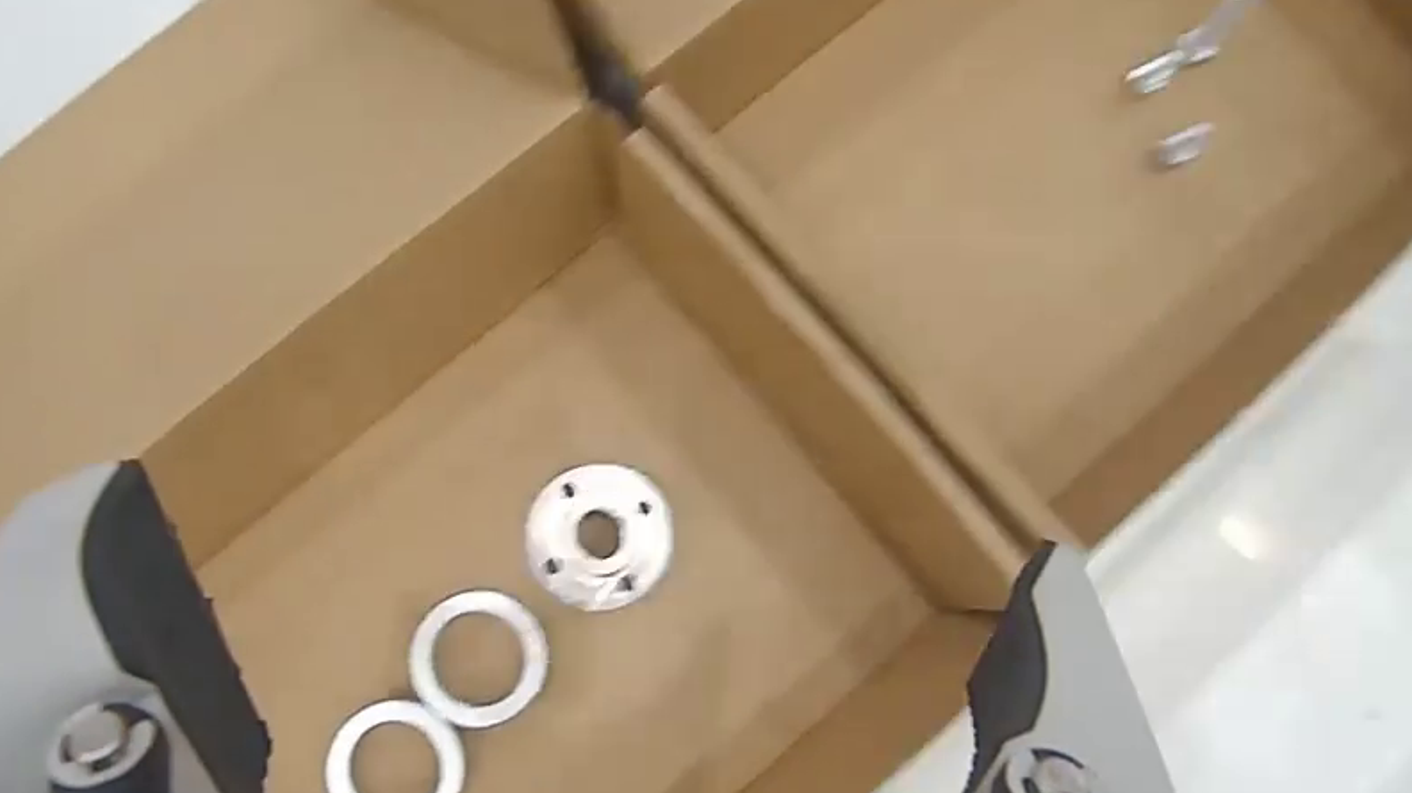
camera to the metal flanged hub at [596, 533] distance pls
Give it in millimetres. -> 331 mm
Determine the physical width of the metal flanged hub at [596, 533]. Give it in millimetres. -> 55 mm
